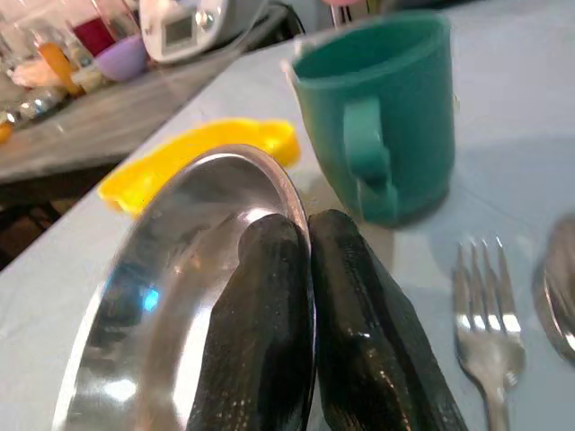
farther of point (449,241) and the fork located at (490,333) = Point (449,241).
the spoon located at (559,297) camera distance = 0.140 metres.
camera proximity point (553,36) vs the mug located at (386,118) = The mug located at (386,118).
